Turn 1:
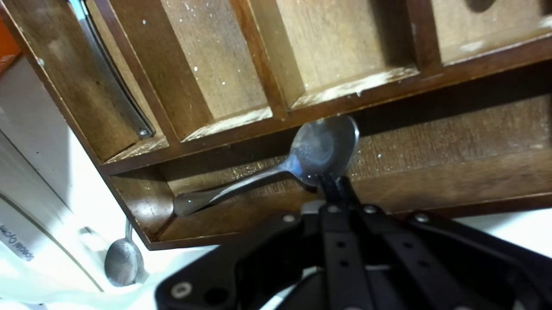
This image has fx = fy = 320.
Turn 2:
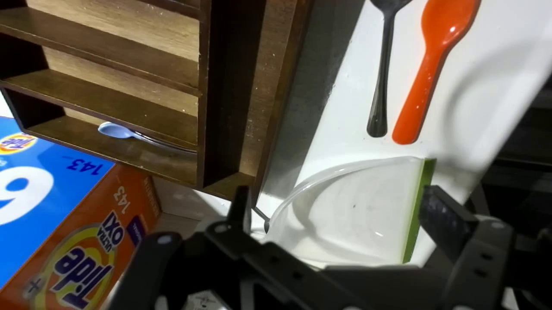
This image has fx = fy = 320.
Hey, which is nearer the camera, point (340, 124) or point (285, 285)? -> Point (285, 285).
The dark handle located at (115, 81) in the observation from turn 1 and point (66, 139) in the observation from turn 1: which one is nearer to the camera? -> The dark handle located at (115, 81) in the observation from turn 1.
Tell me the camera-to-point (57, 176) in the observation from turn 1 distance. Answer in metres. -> 0.313 m.
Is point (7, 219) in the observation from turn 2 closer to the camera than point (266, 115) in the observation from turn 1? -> No.
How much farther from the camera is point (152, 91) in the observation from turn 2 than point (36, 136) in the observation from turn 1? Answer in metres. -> 0.057 m.
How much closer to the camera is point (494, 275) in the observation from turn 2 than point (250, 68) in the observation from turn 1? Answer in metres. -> 0.115 m.
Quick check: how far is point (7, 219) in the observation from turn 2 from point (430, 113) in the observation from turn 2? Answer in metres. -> 0.437 m.
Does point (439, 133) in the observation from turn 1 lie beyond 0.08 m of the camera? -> Yes.
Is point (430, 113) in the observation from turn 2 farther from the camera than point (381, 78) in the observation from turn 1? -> Yes.
